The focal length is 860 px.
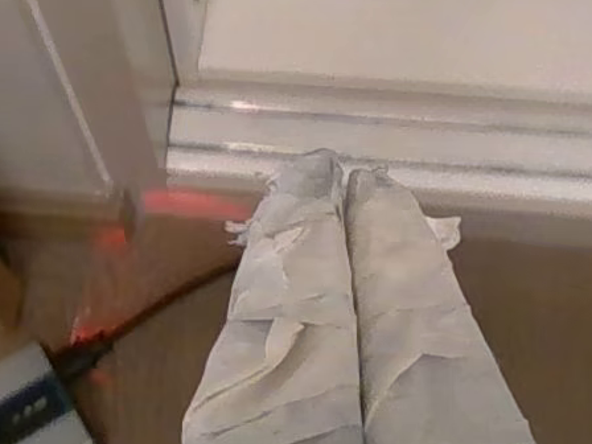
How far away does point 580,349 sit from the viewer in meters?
0.739

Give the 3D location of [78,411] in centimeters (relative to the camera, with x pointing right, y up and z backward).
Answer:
(-16.9, -14.6, -65.3)

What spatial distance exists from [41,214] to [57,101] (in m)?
0.174

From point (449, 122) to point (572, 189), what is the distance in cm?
11.8

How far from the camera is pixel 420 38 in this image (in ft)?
2.569

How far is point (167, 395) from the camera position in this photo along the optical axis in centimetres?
70.8

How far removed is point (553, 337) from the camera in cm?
74.2

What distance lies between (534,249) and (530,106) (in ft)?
0.416

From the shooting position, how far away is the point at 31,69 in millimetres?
548

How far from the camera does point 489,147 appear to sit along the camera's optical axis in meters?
0.746

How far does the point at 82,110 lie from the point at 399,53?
307 mm

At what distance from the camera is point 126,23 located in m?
0.552

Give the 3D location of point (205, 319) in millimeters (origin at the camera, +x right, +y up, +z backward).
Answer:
(-79, -83, -734)

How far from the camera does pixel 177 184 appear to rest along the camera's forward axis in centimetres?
74.0

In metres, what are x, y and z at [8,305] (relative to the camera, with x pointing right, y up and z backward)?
(-0.239, -0.069, -0.696)

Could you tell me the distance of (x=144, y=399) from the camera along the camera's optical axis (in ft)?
2.318
